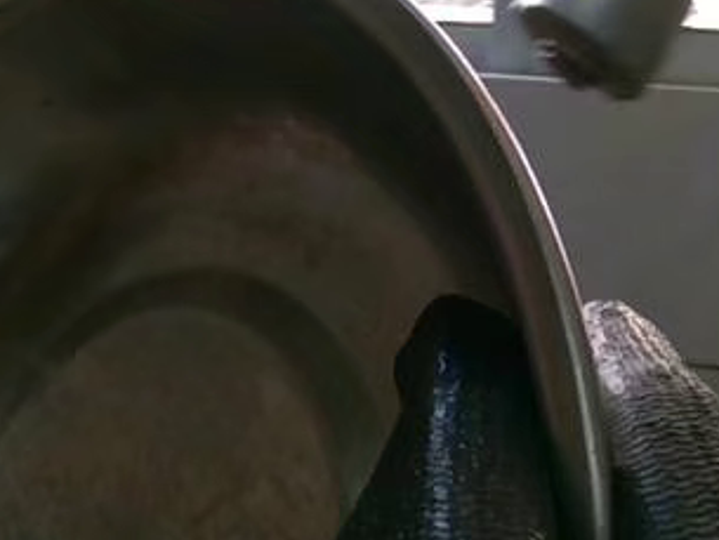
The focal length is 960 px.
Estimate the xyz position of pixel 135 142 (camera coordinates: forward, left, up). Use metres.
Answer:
(0.163, 0.037, 0.021)

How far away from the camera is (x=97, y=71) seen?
15.3 centimetres

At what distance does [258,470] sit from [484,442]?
80mm

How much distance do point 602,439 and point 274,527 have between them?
78 mm

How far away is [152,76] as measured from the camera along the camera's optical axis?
0.15 metres

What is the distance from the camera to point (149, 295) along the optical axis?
16.7 cm

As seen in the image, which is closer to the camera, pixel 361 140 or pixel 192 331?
pixel 361 140

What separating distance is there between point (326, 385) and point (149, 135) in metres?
0.05

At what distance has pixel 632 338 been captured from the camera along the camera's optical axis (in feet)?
0.27

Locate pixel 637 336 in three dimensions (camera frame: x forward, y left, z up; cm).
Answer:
(8.4, -2.5, -0.6)

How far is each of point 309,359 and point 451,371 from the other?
0.229 ft

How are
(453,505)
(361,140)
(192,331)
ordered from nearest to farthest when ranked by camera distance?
(453,505) → (361,140) → (192,331)

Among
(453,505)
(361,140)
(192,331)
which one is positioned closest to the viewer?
(453,505)

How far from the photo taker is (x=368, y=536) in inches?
2.54

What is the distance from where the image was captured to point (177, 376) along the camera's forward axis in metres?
0.16

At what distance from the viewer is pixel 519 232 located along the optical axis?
0.253 feet

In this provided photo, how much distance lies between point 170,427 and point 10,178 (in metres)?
0.05

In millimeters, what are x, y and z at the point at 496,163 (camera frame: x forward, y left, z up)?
(81, -12, 9)

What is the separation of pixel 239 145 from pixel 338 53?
0.127ft

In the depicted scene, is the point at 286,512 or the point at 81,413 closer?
the point at 286,512

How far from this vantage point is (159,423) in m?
0.16

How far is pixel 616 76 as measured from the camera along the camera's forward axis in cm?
29.4
